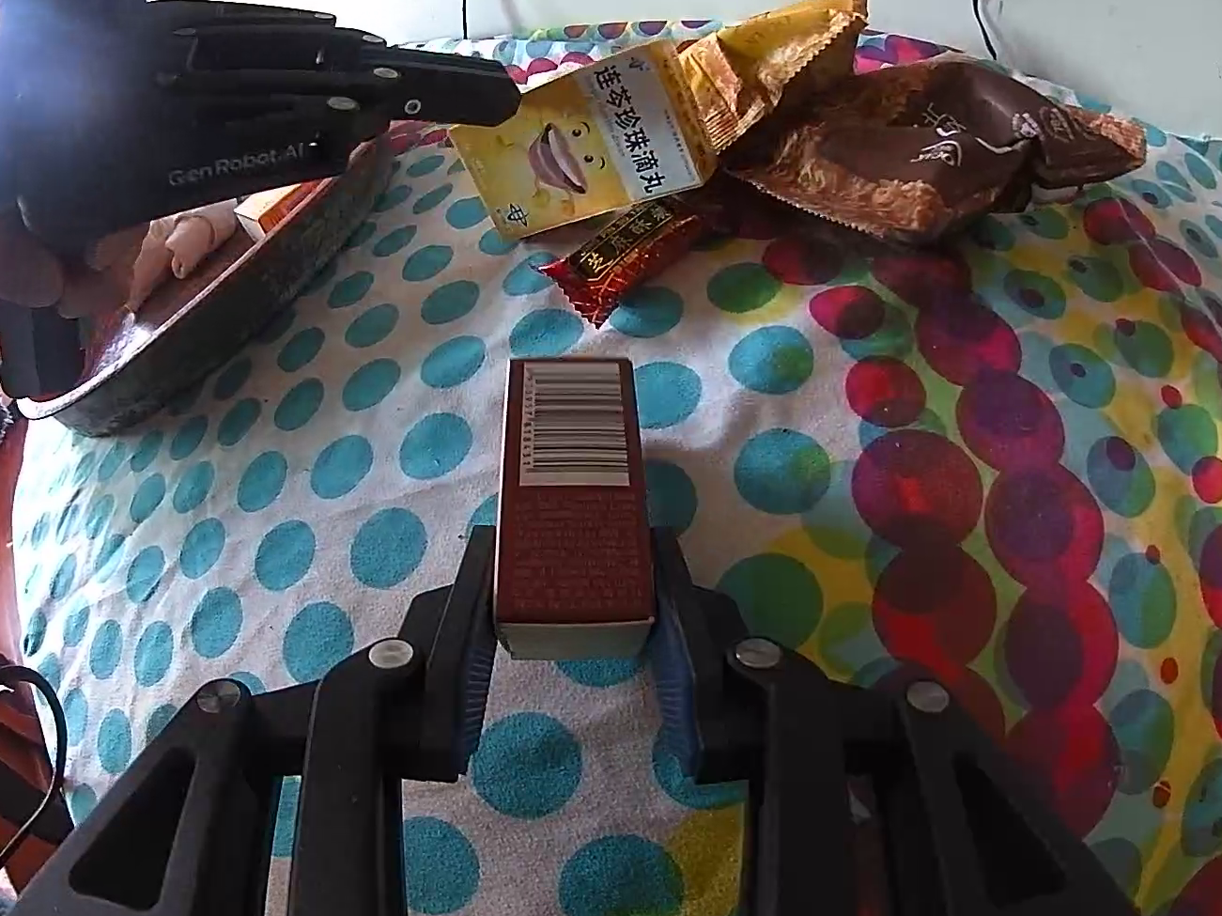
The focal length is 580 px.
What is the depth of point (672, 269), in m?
0.194
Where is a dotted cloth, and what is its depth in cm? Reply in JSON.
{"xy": [1028, 461], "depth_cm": 11.3}
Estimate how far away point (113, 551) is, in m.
0.184
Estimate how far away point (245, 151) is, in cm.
10.3
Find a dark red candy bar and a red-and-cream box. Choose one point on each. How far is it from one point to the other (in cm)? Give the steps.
Dark red candy bar: at (652, 236), depth ≈ 18.3 cm
Red-and-cream box: at (573, 583), depth ≈ 9.9 cm
Offset across the image ≈ 9.0 cm
Depth offset = 18.3 − 9.9 = 8.4 cm
Total distance = √(offset across the image² + depth offset²) = √(9.0² + 8.4²) = 12.3 cm
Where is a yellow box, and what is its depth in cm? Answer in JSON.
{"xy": [610, 134], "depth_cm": 17.5}
